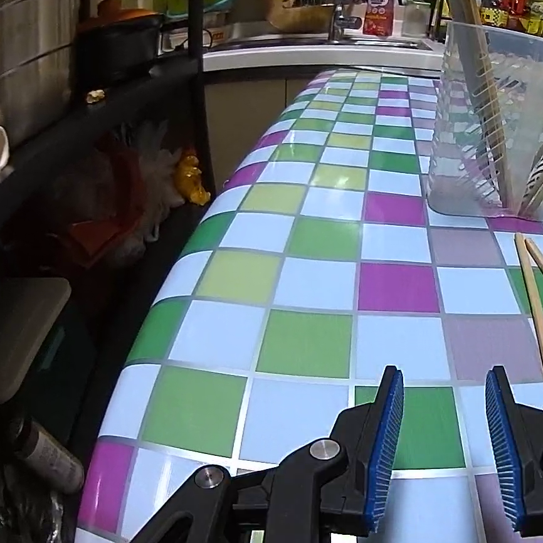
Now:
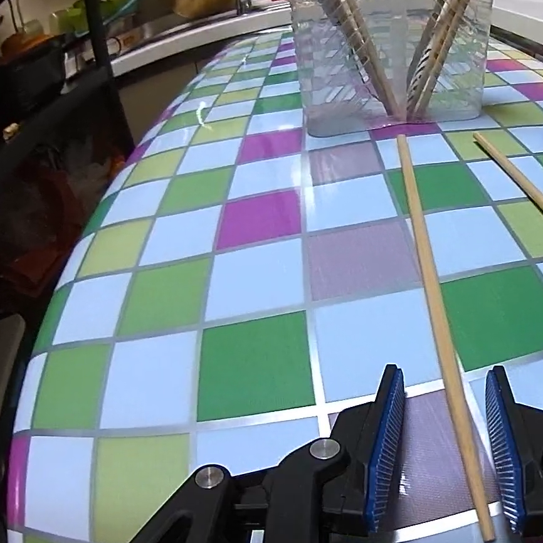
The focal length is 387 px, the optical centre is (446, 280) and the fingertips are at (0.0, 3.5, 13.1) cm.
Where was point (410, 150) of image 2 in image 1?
[527, 250]
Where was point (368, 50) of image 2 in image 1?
[501, 145]
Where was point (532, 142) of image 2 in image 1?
out of view
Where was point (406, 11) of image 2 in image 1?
[532, 108]
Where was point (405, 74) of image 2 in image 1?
[525, 172]
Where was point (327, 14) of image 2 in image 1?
[475, 108]
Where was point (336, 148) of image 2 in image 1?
[459, 231]
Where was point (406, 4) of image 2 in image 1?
[534, 102]
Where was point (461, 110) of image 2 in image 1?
out of view
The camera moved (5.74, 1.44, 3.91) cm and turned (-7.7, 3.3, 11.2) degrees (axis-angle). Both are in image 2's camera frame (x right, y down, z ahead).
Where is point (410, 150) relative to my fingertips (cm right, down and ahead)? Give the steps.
Same point in image 1: (527, 250)
Lens distortion: small
Without the rotation = (527, 250) rotated by (7.7, -3.3, -11.2) degrees = (493, 184)
Shift in x = 493 - 410 = 83 px
Pixels from centre = 493 - 446 = 47 px
Depth = (focal length * move right - pixels from centre * move ahead) / shift = (387 * 5.74 - 47 * 3.91) / 83 = (2221.38 - 183.77) / 83 = 2037.61 / 83 = 24.5 cm
Right of the camera ≈ -2.4 cm
Down from the camera ≈ -8.6 cm
Offset = (right, down, depth) - fingertips = (-2.4, -8.6, 24.5) - (0.0, 3.5, 13.1) = (-2.4, -12.1, 11.4) cm
Would the fingertips close on that exact spot? no
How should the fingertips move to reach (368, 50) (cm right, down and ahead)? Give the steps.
Same point in image 1: (501, 145)
Lens distortion: too large to triangulate
Depth by eye ≈ 23.3 cm
Right of the camera ≈ -5.5 cm
Down from the camera ≈ -16.1 cm
Offset = (right, down, depth) - fingertips = (-5.5, -16.1, 23.3) - (0.0, 3.5, 13.1) = (-5.5, -19.6, 10.2) cm
Would the fingertips close on that exact spot? no
